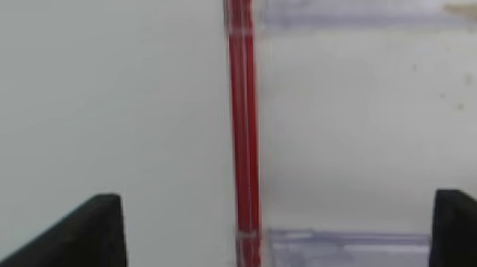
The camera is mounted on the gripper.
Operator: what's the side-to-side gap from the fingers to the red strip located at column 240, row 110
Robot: Left by 0.6 in
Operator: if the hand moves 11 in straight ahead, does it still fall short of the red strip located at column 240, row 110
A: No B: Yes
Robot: A
